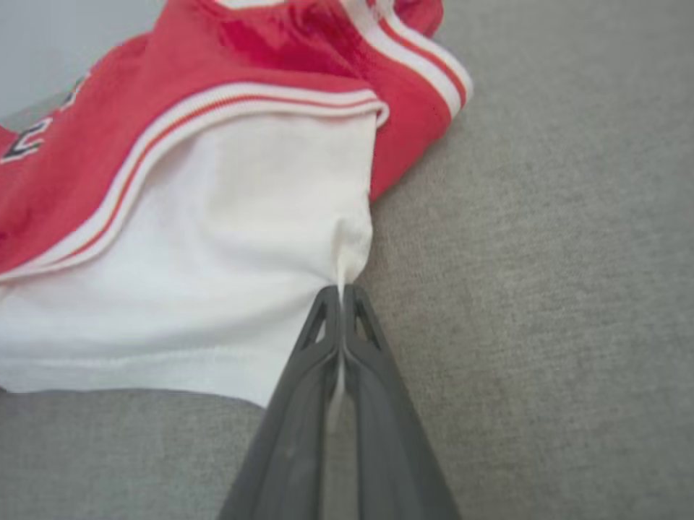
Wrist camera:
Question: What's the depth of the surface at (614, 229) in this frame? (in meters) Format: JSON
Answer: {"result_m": 0.117}

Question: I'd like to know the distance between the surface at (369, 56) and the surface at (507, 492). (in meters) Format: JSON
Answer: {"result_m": 0.163}

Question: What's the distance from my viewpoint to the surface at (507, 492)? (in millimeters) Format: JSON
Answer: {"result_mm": 89}

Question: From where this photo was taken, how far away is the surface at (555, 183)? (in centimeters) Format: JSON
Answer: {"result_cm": 13.2}

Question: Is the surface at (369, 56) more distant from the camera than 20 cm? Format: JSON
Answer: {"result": false}

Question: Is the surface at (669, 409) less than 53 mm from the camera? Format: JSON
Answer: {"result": false}

